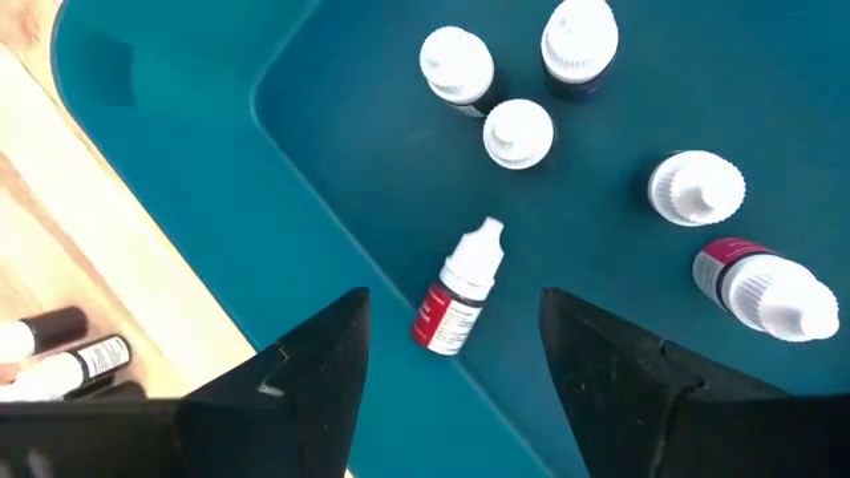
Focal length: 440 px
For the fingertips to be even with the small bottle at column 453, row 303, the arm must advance 2.7 centimeters.
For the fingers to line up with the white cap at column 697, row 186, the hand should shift 5.2 centimeters right.
